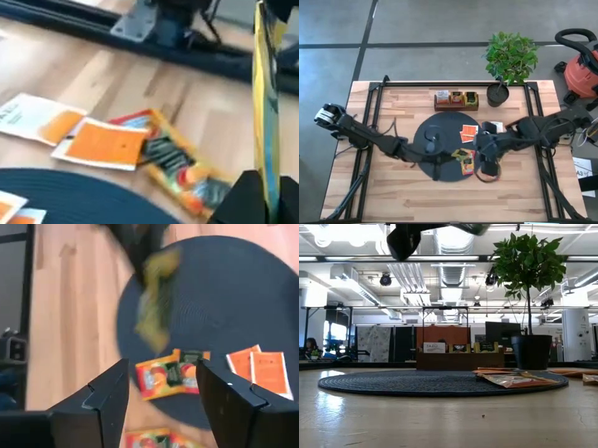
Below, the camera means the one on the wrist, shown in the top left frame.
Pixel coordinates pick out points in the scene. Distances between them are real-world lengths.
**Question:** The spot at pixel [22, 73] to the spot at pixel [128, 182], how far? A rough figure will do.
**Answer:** Best guess: 215 millimeters.

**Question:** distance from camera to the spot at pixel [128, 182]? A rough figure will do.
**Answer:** Approximately 385 millimeters.

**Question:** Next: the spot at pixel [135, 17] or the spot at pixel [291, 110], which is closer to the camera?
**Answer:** That's the spot at pixel [291, 110].

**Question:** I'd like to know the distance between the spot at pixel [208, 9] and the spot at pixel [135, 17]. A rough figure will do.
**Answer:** roughly 114 millimeters

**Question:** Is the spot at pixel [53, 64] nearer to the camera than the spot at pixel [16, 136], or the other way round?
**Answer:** I'd say the spot at pixel [16, 136].

